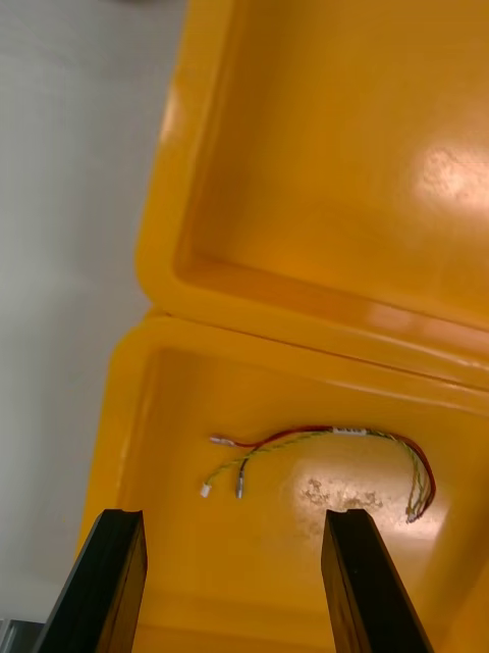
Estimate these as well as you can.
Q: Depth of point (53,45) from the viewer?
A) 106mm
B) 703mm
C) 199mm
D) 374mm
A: C)
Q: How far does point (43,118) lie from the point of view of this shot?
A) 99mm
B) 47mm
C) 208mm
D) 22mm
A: C)
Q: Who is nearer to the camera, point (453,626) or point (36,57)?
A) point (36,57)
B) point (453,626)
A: A)
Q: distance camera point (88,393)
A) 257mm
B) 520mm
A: A)
